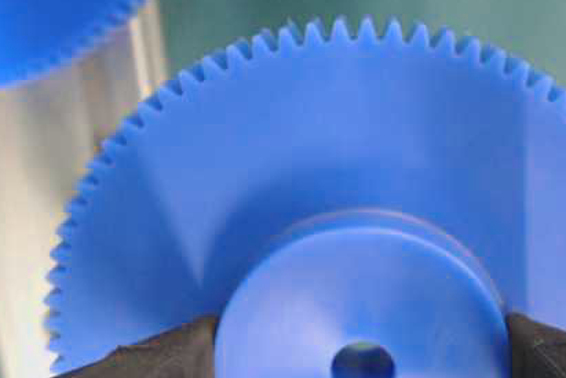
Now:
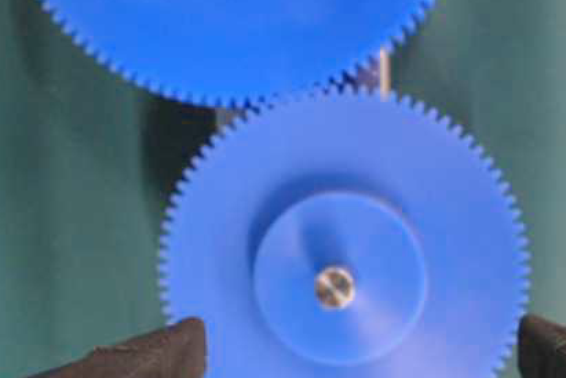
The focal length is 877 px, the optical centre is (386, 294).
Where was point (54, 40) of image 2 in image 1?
out of view
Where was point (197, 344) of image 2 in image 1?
on the gripper
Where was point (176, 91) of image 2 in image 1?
out of view
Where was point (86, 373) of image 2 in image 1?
on the gripper
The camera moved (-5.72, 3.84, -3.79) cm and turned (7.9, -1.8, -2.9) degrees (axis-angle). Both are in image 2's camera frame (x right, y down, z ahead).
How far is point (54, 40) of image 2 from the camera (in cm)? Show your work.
In image 1: out of view, so can't triangulate
Depth ≈ 33.5 cm
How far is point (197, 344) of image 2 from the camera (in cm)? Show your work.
In image 1: it moves with the camera, so can't triangulate
Depth ≈ 16.0 cm
